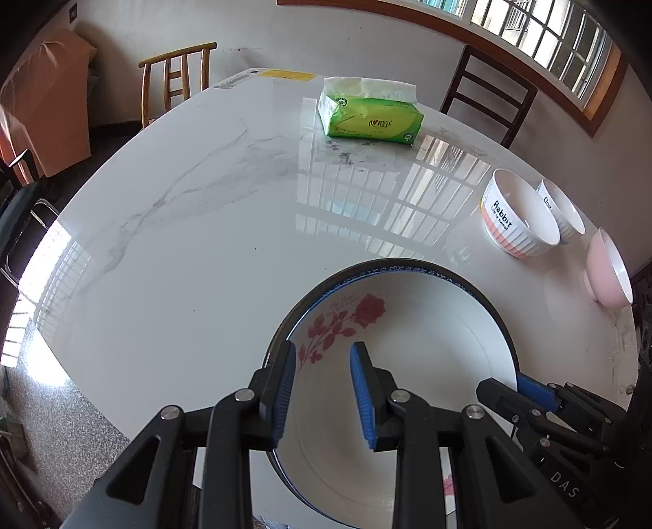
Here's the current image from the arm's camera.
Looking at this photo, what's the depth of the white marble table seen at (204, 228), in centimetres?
21.3 centimetres

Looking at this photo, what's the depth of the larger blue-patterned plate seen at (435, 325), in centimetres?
16.8 centimetres

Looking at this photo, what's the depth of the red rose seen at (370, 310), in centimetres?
16.3 centimetres

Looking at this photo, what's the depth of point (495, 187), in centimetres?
20.7 centimetres

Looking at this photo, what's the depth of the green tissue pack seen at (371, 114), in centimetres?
26.7 centimetres

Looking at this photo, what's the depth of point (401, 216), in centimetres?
24.6 centimetres

